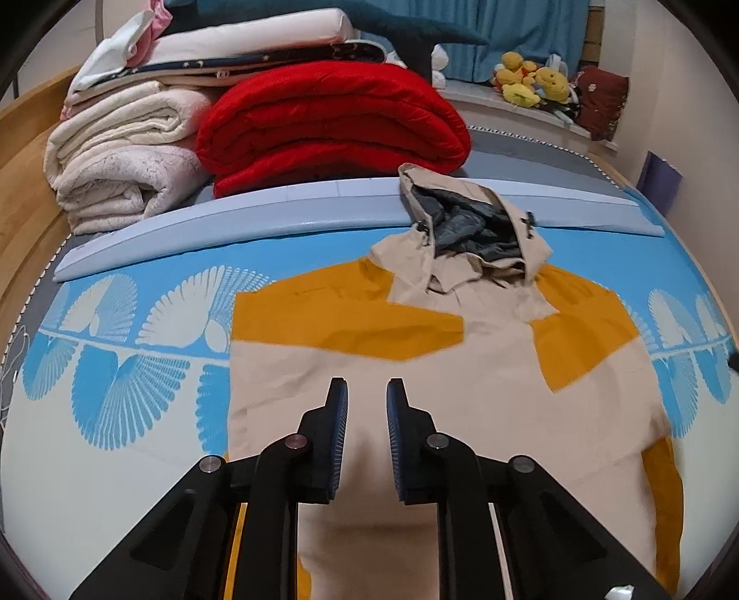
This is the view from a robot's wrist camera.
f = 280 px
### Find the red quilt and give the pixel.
333,125

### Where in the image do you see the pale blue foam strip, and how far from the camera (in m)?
277,208, 0.467 metres

